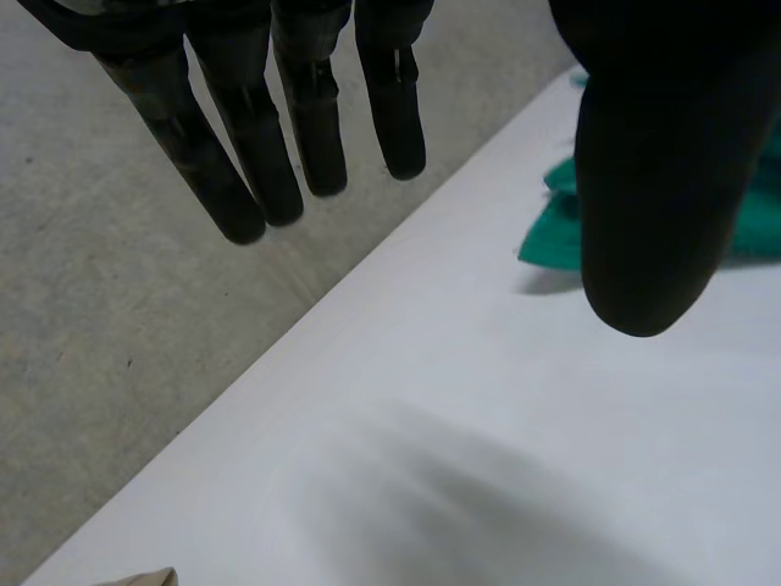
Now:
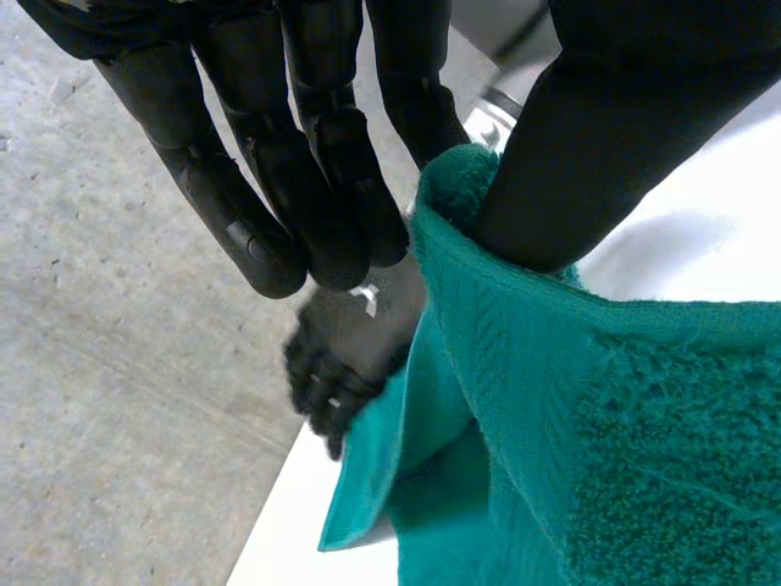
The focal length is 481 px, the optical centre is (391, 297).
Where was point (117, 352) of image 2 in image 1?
hidden
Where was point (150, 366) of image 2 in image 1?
hidden
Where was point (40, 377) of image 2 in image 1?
[72, 93]
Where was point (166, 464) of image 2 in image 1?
[181, 255]
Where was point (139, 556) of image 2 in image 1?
[121, 340]
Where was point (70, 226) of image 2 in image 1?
out of view
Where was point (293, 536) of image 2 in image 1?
[299, 381]
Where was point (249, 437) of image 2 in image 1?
[280, 267]
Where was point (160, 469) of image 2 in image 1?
[173, 257]
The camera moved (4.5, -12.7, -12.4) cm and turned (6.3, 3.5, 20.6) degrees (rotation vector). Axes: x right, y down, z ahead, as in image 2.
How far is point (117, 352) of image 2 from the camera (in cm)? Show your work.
In image 1: hidden, so can't triangulate
Depth by eye ≈ 65.8 cm
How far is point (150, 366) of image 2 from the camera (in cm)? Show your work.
In image 1: hidden, so can't triangulate
Depth by eye ≈ 67.7 cm
